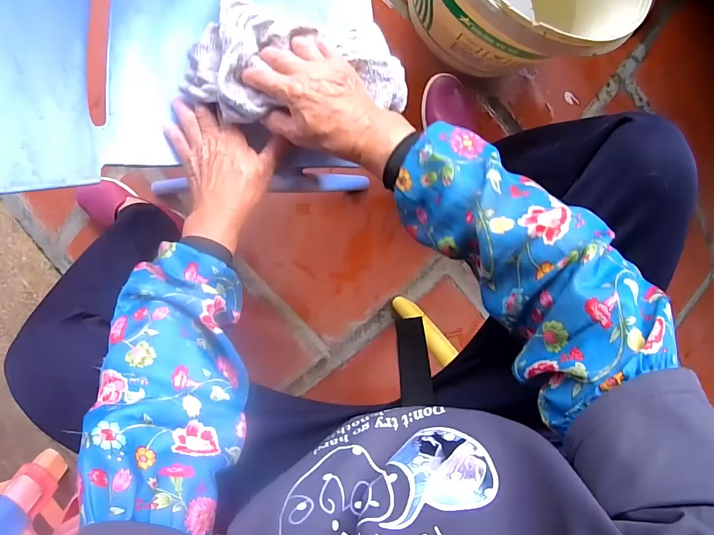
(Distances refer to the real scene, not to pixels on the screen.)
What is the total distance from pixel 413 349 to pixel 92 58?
45.8 cm

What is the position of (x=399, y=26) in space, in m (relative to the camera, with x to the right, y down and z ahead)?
(0.089, -0.395, 0.661)

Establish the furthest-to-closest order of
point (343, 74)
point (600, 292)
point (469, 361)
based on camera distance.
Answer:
point (469, 361), point (343, 74), point (600, 292)

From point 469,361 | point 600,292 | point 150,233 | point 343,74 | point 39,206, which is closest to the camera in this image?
point 600,292

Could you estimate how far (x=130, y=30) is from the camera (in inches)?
15.57

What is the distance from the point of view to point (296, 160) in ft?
1.460

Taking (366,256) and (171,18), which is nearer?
(171,18)

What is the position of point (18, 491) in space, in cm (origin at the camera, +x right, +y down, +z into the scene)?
(-57.8, 43.5, 55.0)

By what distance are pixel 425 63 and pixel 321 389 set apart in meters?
0.603

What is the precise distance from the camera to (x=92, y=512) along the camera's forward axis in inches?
8.02

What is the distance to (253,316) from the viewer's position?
2.473 feet

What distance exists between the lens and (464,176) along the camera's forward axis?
0.319 meters

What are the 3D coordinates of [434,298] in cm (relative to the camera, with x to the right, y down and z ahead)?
(14.0, 5.5, 78.1)

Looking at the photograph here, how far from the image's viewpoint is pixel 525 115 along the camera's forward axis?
0.706 meters

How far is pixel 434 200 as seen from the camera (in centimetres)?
33.6

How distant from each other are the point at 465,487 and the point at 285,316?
575mm

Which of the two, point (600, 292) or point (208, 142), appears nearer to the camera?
point (600, 292)

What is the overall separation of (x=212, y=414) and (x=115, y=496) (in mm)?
98

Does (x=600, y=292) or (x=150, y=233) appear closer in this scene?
(x=600, y=292)

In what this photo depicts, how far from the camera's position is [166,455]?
25.5 centimetres

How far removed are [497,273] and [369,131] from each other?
15.7cm

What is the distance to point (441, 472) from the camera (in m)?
0.238

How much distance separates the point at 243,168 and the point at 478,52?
370mm
